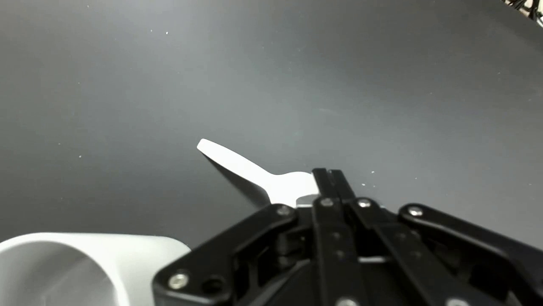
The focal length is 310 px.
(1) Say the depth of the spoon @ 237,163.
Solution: 0.258 metres
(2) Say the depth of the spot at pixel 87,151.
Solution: 0.271 metres
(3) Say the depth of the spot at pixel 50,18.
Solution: 0.300 metres
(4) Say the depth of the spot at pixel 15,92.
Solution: 0.286 metres
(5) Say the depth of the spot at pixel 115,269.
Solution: 0.127 metres
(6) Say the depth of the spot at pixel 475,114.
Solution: 0.260 metres
